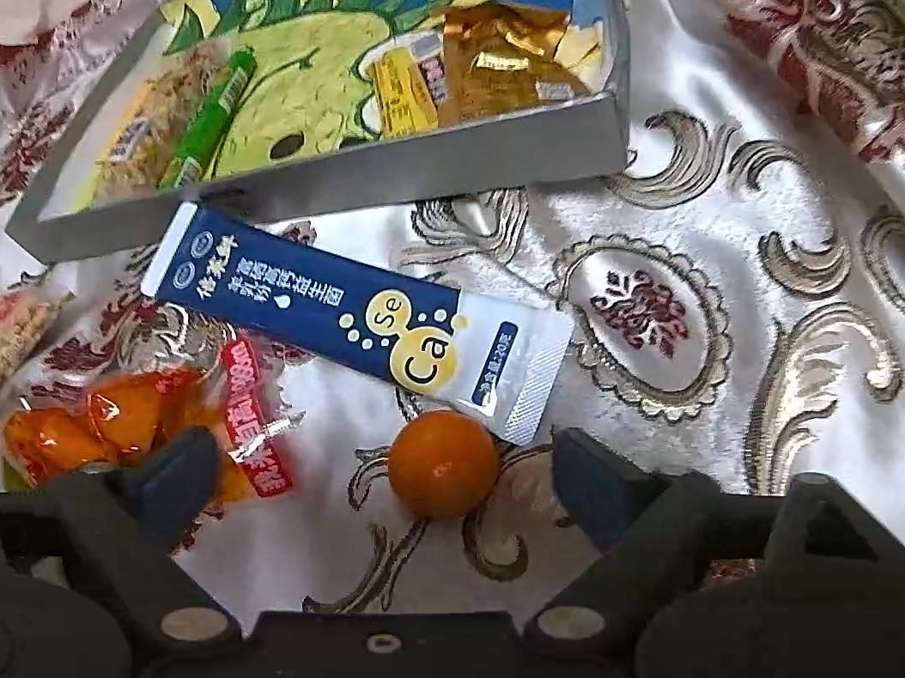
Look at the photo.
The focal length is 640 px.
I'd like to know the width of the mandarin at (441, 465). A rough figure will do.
0.03 meters
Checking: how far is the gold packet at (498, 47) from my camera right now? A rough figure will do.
0.26 meters
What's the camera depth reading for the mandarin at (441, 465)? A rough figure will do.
0.19 meters
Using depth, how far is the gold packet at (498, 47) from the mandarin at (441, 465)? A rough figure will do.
0.18 meters
